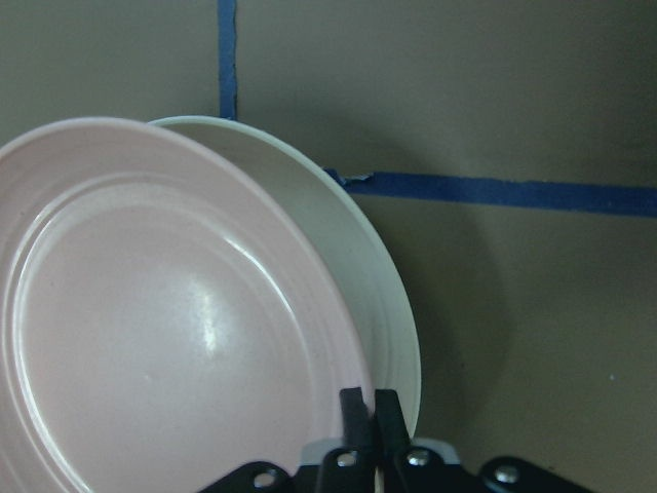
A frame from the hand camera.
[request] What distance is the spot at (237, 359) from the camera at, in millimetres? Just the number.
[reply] 180
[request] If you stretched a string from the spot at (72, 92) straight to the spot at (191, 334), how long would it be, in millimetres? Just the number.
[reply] 166
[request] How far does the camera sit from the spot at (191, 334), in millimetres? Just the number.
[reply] 185
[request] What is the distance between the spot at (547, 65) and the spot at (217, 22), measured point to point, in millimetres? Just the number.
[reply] 142
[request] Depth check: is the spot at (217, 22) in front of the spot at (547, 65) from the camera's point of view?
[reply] no
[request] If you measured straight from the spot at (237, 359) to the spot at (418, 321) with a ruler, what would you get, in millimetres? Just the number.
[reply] 76
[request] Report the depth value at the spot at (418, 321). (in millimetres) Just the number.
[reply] 202
